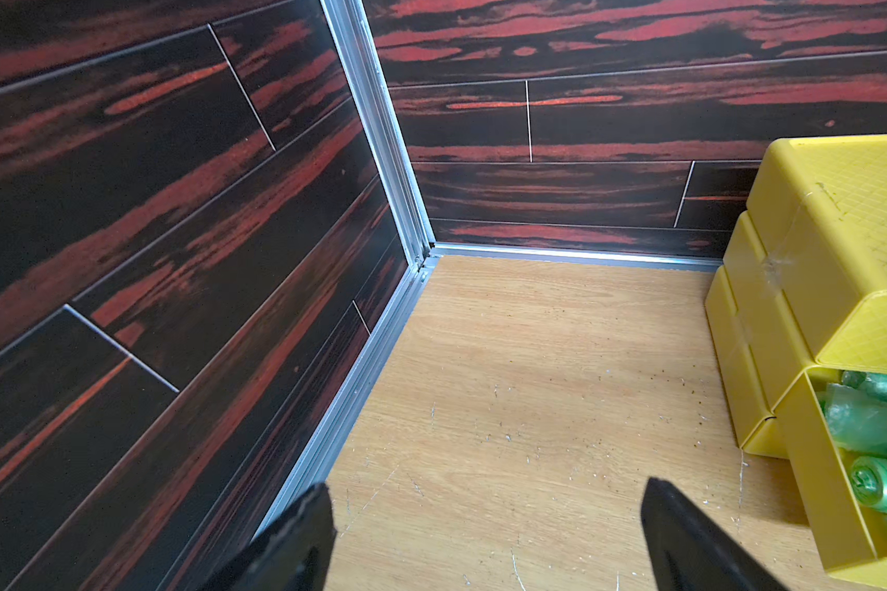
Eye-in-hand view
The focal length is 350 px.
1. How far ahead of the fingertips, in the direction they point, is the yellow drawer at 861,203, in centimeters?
Approximately 20.4 cm.
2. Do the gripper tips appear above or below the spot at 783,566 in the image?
In the image, the gripper tips are above the spot at 783,566.
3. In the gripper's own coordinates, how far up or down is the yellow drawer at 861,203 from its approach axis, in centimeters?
It's 3.0 cm up in the gripper's frame.
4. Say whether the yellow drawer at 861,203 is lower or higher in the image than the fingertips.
In the image, the yellow drawer at 861,203 appears higher than the fingertips.
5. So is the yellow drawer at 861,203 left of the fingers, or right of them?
The answer is right.
